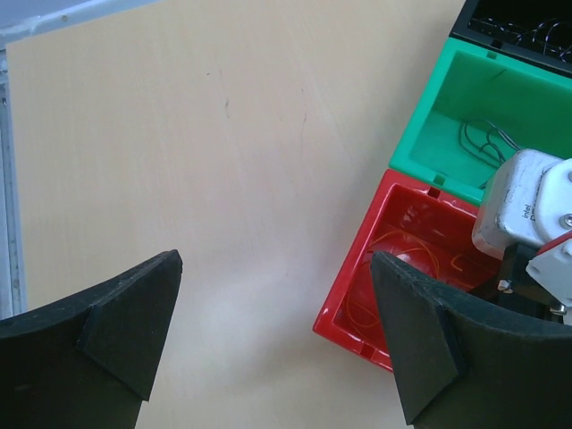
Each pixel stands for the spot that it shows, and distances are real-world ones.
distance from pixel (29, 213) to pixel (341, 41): 13.8 in
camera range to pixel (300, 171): 12.6 in
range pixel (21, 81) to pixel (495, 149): 19.1 in
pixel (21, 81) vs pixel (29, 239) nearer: pixel (29, 239)
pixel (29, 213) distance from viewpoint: 12.8 in
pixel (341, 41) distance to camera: 14.1 in
